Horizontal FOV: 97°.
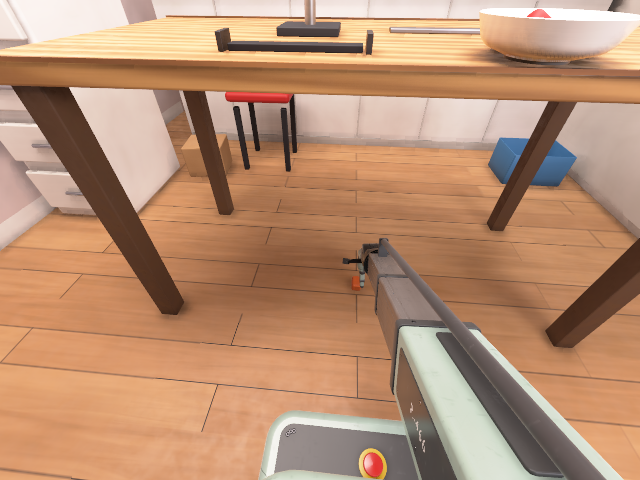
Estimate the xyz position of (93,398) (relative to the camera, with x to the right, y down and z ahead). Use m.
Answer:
(-0.640, 0.448, 0.803)

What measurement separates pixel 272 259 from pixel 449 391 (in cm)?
102.6

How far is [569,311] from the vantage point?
0.863m

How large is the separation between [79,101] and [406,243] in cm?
143.0

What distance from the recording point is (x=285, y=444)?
20.04 inches

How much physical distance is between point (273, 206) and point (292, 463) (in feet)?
3.812

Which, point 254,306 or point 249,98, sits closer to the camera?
point 254,306

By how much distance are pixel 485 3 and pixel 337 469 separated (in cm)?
208.6

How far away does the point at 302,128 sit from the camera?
6.613ft

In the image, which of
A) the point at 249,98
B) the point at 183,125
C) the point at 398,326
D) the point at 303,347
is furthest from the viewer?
the point at 183,125

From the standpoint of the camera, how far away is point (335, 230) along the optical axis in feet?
4.417

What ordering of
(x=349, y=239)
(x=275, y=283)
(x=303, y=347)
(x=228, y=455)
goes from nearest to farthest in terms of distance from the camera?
(x=228, y=455)
(x=303, y=347)
(x=275, y=283)
(x=349, y=239)

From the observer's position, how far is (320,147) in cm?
201.6

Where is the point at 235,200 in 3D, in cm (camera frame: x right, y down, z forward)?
(-45.4, -21.2, 152.8)

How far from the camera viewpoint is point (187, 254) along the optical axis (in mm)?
1226

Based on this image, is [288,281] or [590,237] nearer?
[288,281]

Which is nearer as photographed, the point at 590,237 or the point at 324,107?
the point at 590,237

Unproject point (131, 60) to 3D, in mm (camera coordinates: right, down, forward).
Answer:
(-287, -274, 433)

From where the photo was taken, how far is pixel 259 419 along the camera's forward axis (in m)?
0.766

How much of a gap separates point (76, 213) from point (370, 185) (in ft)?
5.039

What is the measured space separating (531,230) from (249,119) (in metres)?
1.827

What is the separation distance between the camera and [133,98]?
4.453 ft

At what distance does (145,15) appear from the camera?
2020mm
